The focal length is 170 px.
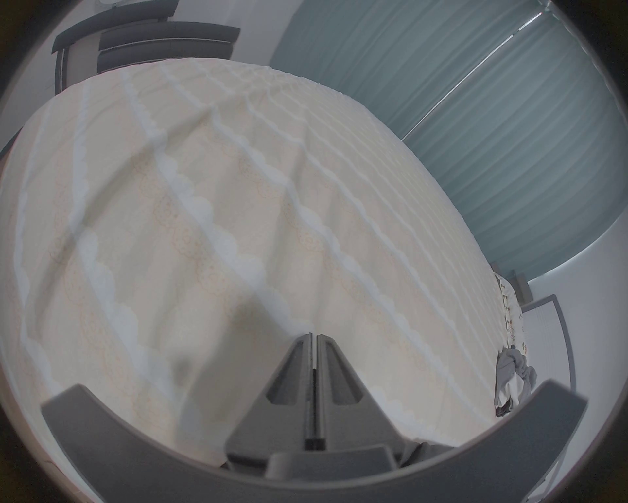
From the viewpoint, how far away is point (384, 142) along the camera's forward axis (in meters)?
0.50

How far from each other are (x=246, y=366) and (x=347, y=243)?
13.1 centimetres

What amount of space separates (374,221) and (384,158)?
28.4 centimetres

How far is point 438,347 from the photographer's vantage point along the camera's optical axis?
17.0cm

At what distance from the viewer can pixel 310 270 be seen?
0.13m

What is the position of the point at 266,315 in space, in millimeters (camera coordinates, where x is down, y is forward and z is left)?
(39, 98, 29)

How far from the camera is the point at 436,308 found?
20.3cm

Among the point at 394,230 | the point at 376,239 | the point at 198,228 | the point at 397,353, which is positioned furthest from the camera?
the point at 394,230

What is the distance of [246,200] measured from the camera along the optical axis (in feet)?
0.41

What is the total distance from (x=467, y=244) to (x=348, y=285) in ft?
2.46

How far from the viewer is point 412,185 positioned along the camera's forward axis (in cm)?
40.7

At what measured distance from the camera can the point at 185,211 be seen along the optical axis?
0.10 m

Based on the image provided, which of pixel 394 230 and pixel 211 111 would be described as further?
pixel 394 230

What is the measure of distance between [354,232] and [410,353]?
14.1cm

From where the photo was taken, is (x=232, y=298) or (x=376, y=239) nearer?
(x=232, y=298)

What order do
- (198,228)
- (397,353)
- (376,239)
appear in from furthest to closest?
(376,239) > (397,353) > (198,228)

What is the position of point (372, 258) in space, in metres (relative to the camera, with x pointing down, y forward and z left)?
(0.008, 0.173, -0.062)

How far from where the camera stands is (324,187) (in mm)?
185

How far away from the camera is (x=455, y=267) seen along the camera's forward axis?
327mm

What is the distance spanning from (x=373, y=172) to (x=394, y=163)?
7.67 inches

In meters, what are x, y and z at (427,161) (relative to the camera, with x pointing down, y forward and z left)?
(-0.692, 1.070, -0.876)
